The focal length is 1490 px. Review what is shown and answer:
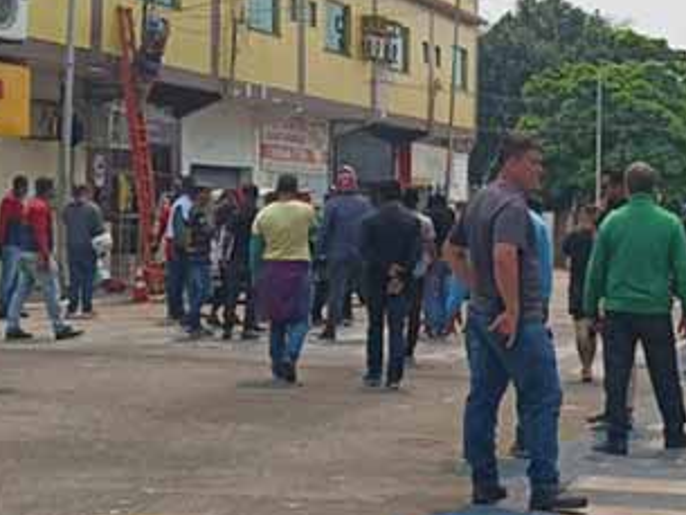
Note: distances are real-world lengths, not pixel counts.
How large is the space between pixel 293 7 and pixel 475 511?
3016 cm

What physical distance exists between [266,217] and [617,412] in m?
4.54

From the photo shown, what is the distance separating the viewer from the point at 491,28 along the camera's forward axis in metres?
68.8

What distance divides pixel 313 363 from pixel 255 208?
368 cm

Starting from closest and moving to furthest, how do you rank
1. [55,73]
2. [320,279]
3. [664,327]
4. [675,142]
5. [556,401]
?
1. [556,401]
2. [664,327]
3. [320,279]
4. [55,73]
5. [675,142]

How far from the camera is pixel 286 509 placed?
24.8ft

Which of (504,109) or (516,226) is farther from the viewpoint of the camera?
(504,109)

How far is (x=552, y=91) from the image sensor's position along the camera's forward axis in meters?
60.5

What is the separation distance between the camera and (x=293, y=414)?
429 inches

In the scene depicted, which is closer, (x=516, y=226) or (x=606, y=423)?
(x=516, y=226)

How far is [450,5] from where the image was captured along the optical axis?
154ft

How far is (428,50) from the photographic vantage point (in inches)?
1791

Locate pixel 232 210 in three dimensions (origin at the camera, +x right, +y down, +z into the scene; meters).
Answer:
(-1.28, -0.57, 18.19)

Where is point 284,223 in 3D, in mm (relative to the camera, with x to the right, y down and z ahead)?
(-475, -289, 12851)

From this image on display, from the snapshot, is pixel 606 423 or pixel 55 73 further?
pixel 55 73

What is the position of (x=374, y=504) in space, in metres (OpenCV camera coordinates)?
(0.17, 1.24, 7.62)

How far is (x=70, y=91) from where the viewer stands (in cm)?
2536

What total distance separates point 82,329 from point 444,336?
4.45 m

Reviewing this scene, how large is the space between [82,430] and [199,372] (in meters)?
3.51

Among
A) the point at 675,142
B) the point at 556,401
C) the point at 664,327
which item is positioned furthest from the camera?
the point at 675,142

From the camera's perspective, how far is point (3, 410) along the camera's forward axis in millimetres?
11095

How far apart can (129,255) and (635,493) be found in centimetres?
2331

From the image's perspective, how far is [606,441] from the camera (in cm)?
970
